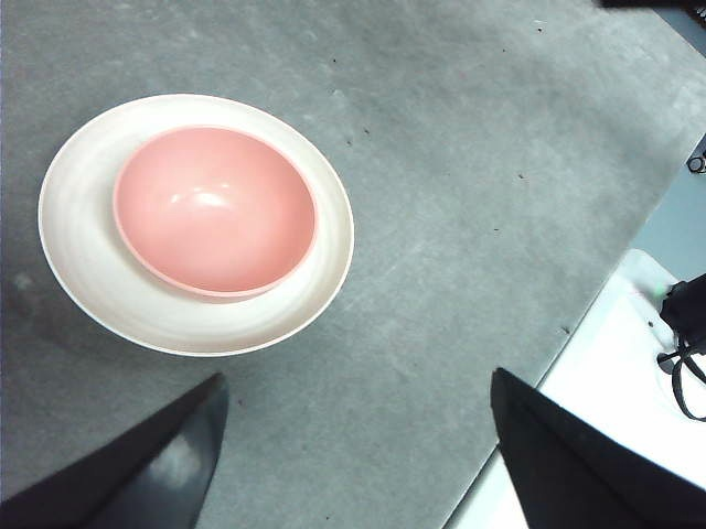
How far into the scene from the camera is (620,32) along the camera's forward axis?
0.728 meters

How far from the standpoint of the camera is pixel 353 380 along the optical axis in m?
0.348

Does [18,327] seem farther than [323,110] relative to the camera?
No

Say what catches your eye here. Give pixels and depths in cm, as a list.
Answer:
- white plate (78, 266): 27.9 cm

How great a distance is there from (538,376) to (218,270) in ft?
0.861

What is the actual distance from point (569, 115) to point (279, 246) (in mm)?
412

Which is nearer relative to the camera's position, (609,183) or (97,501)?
(97,501)

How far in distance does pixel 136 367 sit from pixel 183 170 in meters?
0.139

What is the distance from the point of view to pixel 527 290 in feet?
1.450

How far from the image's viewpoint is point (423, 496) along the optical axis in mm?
329

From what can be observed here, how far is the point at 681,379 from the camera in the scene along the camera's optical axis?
0.451m

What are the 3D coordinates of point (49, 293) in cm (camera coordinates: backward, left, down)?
(-30.5, 18.9, 1.7)

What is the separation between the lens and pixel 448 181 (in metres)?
0.467

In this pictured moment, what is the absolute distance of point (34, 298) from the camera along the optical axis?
11.86 inches

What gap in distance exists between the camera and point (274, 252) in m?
0.358

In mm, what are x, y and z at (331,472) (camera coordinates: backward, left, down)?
(-315, 19, 130)

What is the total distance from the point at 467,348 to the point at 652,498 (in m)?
0.326

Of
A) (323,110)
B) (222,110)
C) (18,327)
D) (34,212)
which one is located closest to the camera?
(18,327)
